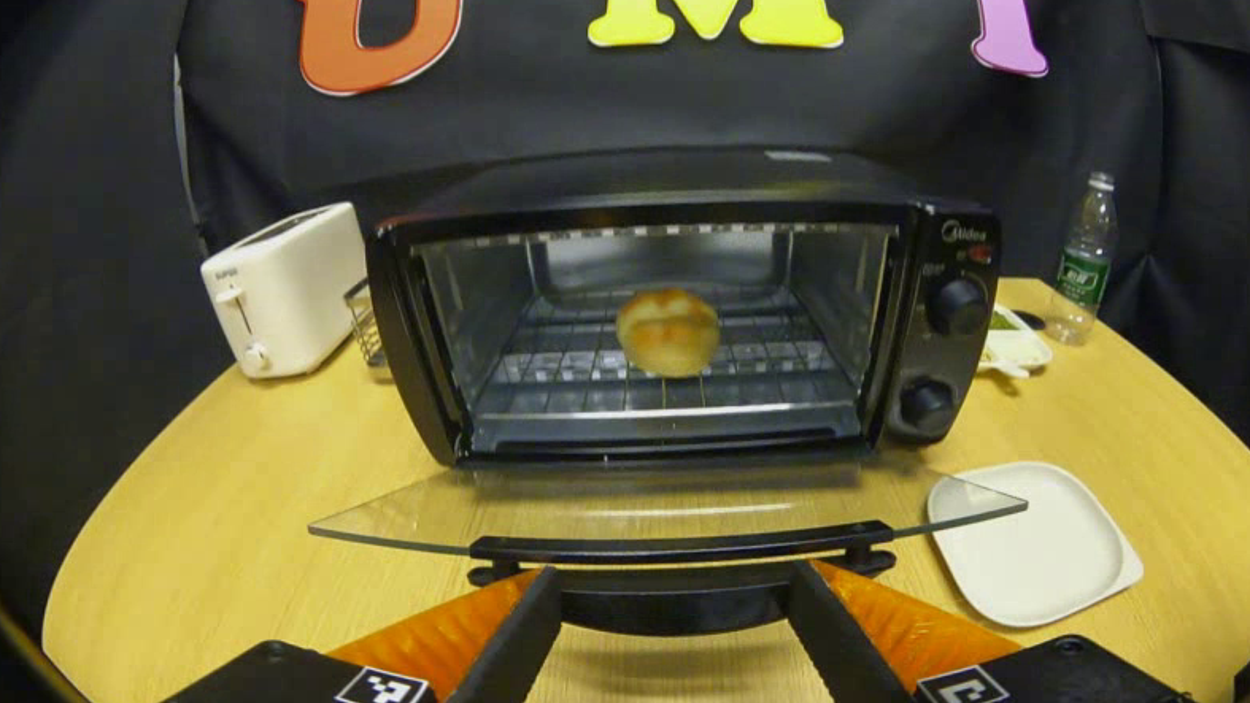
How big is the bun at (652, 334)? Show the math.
True size ≈ 6.6 cm
Opposite edges: (617, 334), (718, 334)
Apparent size = 718 - 617 = 101 px
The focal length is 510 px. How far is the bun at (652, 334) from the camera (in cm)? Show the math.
Depth = focal length · true size / apparent size = 510 · 6.6 / 101 = 33.3 cm
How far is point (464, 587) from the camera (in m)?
0.244
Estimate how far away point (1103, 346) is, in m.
0.479
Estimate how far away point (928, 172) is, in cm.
67.8
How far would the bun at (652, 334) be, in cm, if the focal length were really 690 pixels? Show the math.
Depth = focal length · true size / apparent size = 690 · 6.6 / 101 = 45.1 cm
